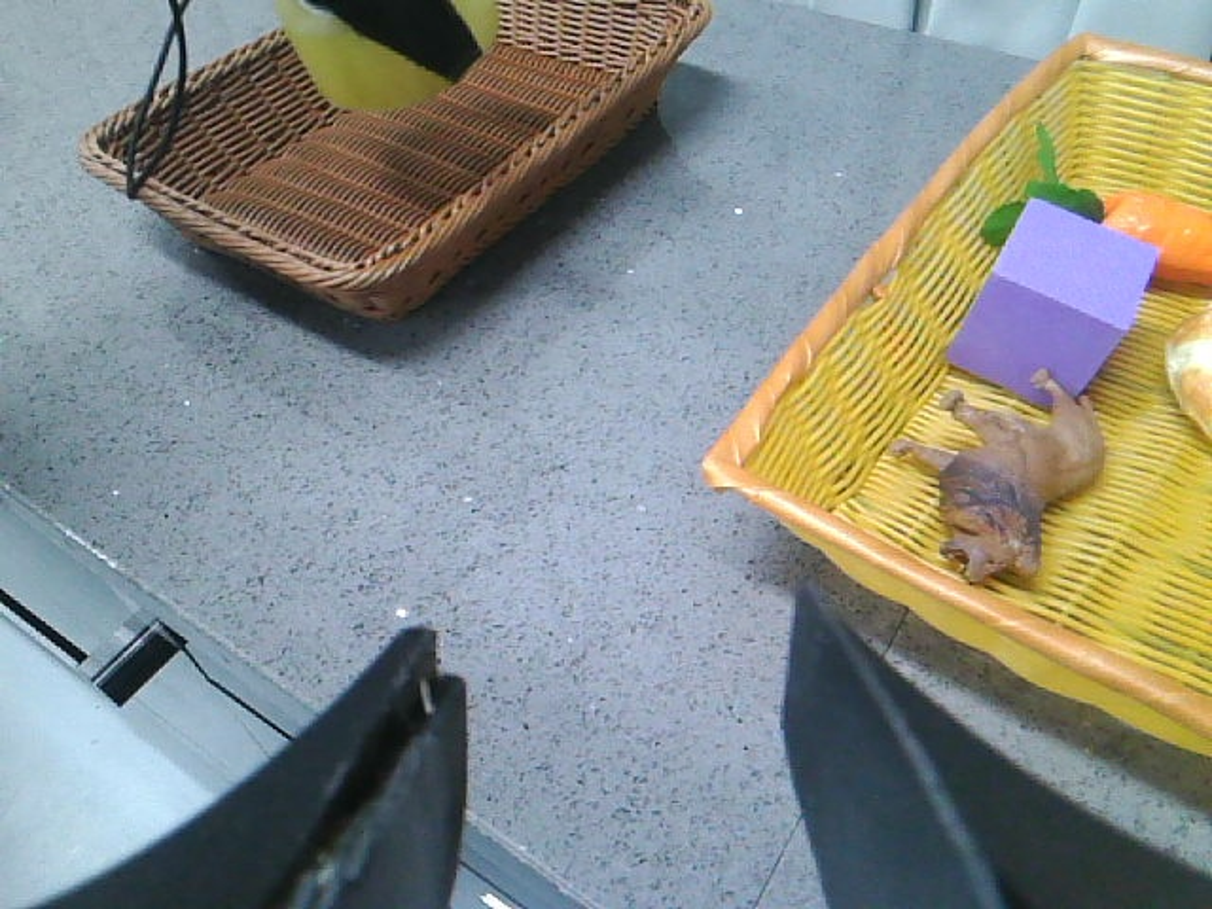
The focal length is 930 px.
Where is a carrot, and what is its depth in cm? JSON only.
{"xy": [1165, 235], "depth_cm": 45.3}
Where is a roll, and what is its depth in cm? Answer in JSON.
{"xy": [370, 57], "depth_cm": 46.4}
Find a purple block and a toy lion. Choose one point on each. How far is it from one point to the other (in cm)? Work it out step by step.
Purple block: pixel (1051, 292), depth ≈ 39.5 cm
Toy lion: pixel (1014, 483), depth ≈ 36.3 cm
Gap across the image ≈ 8.4 cm
Depth gap = 39.5 - 36.3 = 3.2 cm
Total distance = sqrt(gap across the image^2 + depth gap^2) = sqrt(8.4^2 + 3.2^2) = 9.0 cm
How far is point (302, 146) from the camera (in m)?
0.619
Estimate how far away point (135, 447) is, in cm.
46.2
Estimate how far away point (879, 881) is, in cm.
8.3
